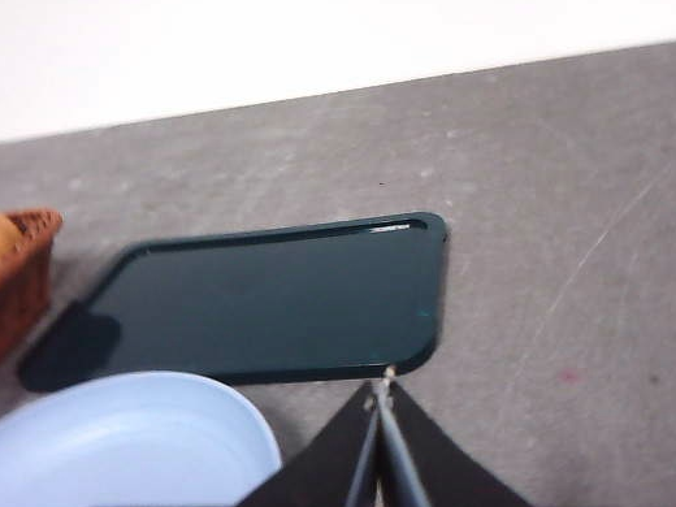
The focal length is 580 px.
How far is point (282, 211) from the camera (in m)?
0.49
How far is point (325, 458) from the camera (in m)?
0.09
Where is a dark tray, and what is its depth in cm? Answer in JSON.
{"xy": [265, 300], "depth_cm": 37.8}
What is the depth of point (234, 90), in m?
0.78
